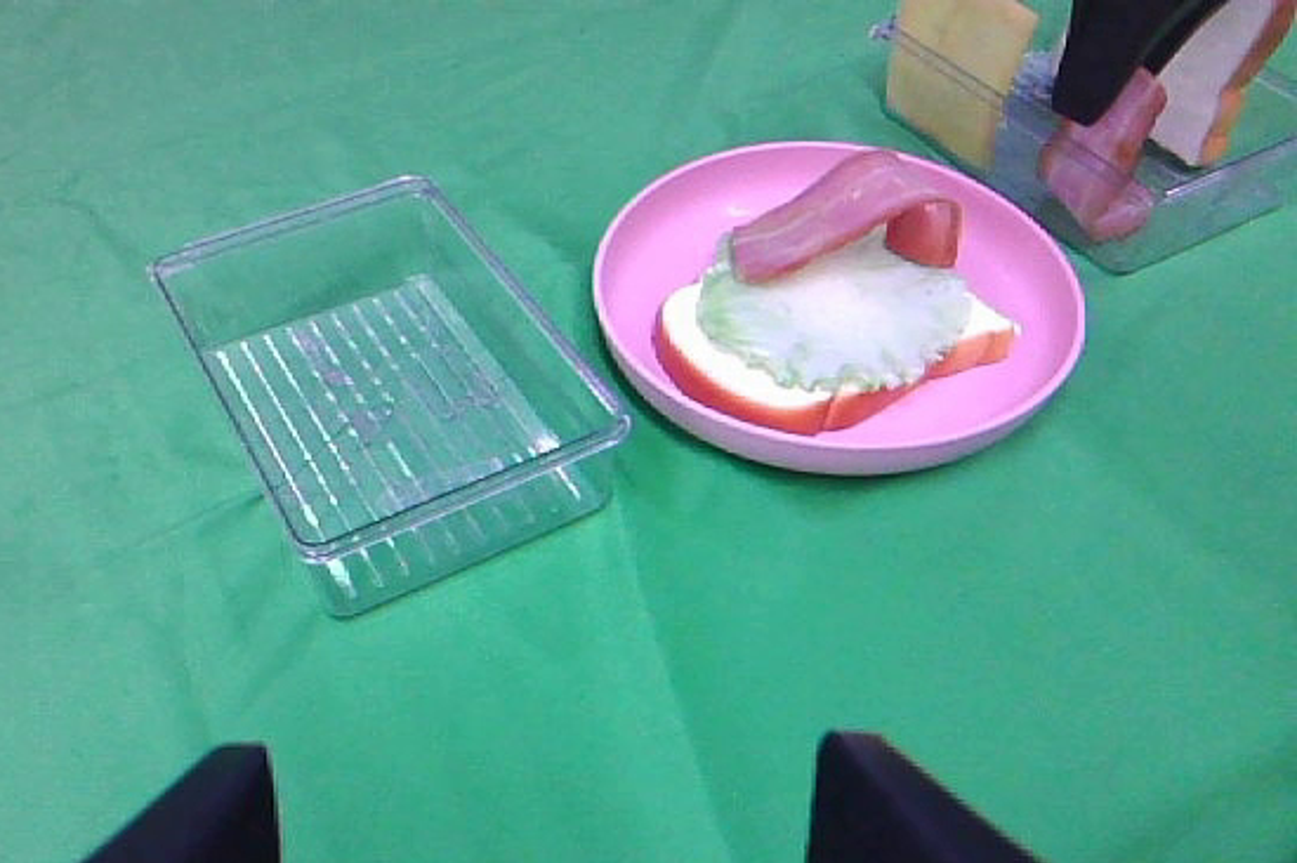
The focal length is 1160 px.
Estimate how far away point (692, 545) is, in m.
0.456
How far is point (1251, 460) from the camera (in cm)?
47.9
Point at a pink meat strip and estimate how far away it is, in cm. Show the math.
Pixel: (868, 189)
Endpoints: (748, 222), (959, 204)
Size in the image = √((959 - 748)² + (222 - 204)²) = 212 px
Physical size ≈ 8.9 cm
Depth = focal length × physical size / size in the image = 1160 × 8.9 / 212 = 48.7 cm
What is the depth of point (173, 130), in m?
0.661
